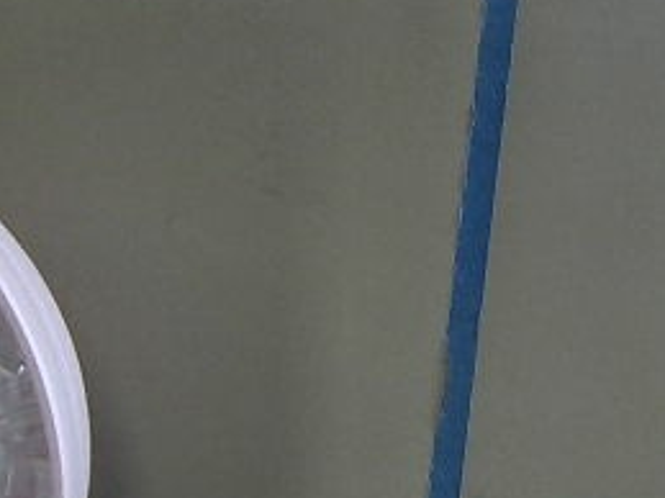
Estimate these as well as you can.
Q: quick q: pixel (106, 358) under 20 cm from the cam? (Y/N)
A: N
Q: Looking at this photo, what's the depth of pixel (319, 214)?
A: 36.7 cm
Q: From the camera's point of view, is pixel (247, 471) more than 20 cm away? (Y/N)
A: Y
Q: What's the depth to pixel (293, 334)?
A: 37.2 cm
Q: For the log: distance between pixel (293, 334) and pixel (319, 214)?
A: 3.8 cm
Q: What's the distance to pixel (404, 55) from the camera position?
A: 35.8 cm
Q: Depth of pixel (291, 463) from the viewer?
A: 37.6 cm
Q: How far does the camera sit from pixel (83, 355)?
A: 38.1 cm
